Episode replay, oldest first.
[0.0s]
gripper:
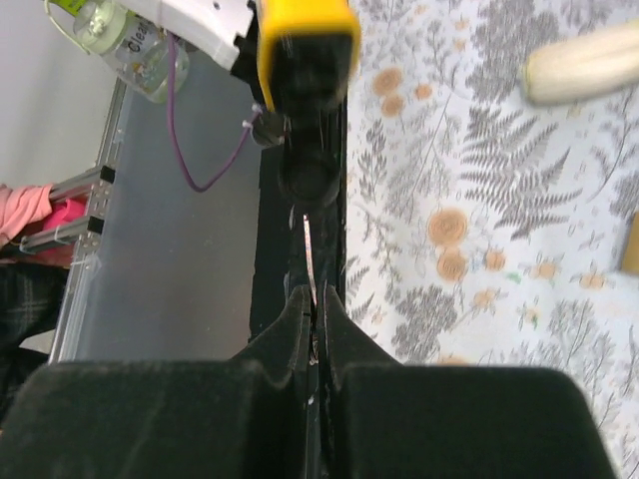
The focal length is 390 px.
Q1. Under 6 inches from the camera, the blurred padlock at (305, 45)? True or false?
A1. True

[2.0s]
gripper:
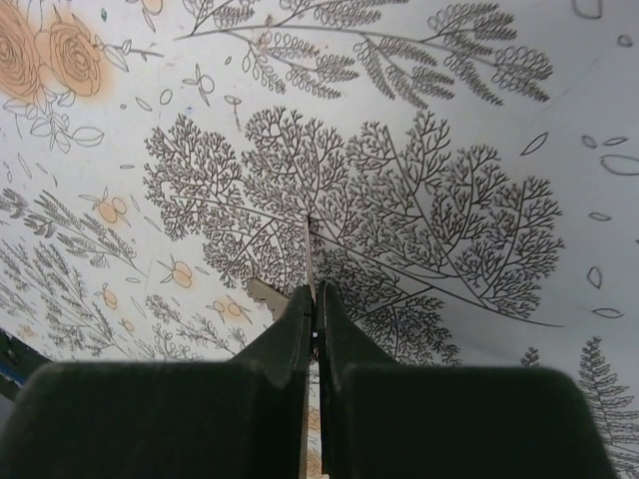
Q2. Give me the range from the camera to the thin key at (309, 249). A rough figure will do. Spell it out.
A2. Six inches

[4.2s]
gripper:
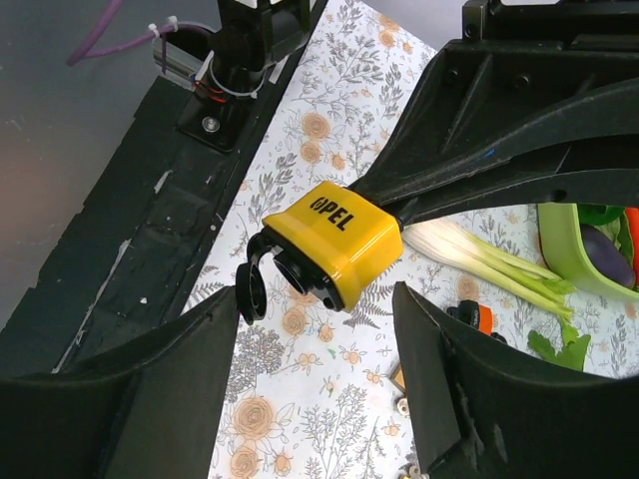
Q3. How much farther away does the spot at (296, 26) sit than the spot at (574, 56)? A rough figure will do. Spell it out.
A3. Ten inches

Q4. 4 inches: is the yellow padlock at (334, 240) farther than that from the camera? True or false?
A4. True

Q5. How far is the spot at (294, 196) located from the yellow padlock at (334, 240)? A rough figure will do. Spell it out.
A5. Fourteen inches

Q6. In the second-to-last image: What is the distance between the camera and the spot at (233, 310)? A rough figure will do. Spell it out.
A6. Seven inches

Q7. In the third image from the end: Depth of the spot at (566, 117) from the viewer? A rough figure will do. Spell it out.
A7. Fourteen inches

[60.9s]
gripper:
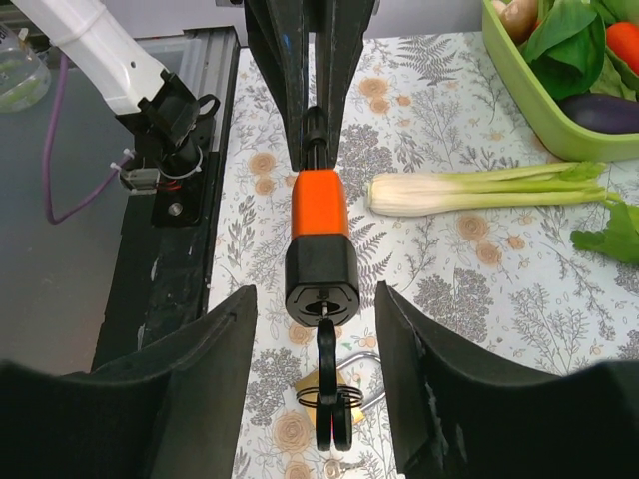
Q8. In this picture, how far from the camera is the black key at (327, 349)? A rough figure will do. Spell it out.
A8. Four inches

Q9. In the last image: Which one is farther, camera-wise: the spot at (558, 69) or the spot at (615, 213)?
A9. The spot at (558, 69)

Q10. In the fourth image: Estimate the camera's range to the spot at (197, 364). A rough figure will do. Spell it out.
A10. Three inches

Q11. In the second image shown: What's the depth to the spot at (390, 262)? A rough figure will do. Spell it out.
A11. Five inches

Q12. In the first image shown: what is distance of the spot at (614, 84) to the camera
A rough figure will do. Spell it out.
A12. Thirteen inches

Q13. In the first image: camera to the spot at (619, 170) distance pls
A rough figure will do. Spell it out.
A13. Thirteen inches

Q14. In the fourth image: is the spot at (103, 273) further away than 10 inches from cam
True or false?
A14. True

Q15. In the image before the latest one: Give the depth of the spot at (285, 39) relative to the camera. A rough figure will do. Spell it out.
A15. Fifteen inches

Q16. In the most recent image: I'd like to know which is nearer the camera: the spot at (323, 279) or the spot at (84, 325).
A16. The spot at (323, 279)

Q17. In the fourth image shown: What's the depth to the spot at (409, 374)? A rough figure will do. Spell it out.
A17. Four inches

